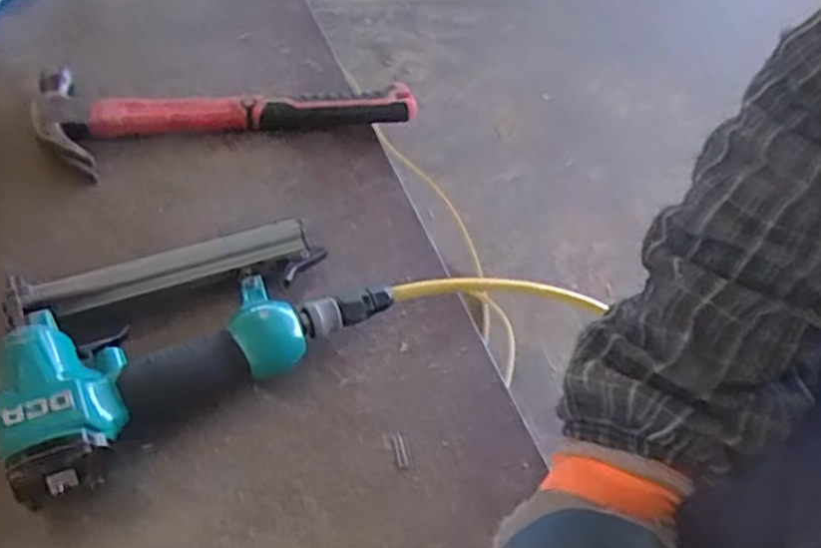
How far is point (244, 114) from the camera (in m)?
0.642
